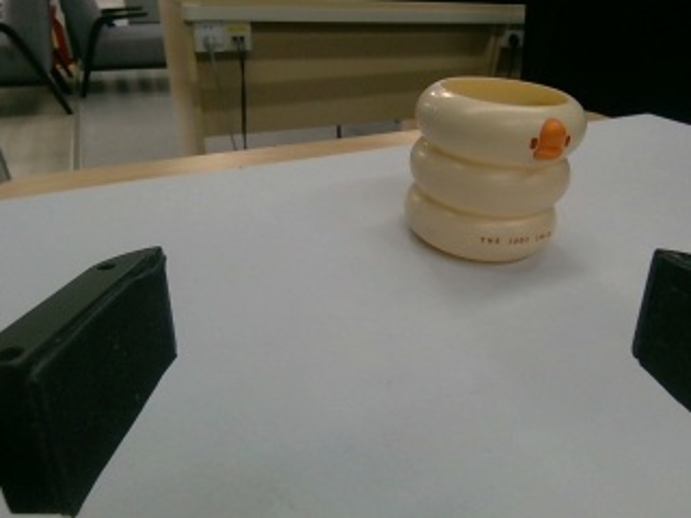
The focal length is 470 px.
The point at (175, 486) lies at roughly 17cm from the camera.
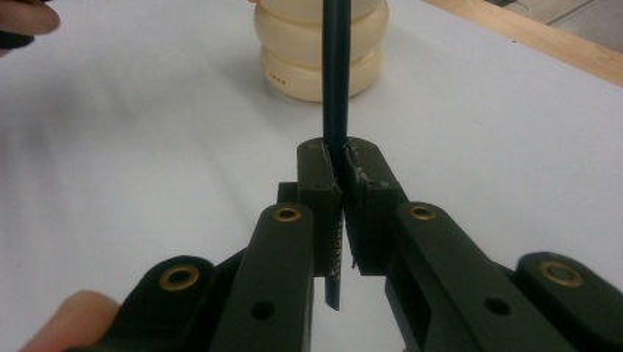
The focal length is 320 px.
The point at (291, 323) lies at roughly 5cm from the camera.
